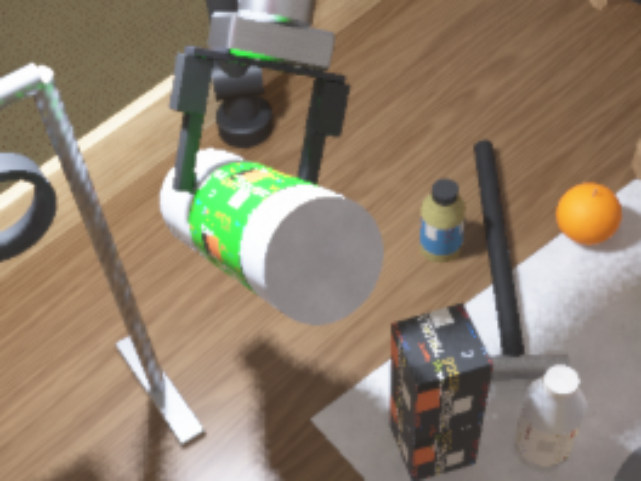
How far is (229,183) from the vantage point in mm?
710

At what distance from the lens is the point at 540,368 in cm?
104.2

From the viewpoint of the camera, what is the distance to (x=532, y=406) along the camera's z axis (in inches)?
36.34

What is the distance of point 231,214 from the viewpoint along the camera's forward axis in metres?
0.673

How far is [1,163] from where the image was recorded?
0.744 metres

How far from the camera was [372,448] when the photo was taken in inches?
40.09

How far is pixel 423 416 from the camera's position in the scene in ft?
2.888

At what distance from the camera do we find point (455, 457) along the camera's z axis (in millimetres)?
974

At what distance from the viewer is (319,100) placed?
769 mm
